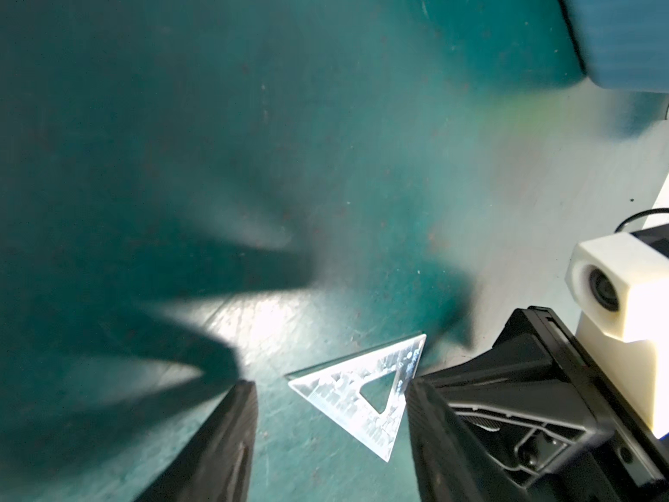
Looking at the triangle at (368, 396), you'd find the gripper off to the left in this shot.
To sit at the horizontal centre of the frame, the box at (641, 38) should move left.
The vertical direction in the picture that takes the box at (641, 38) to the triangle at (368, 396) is down.
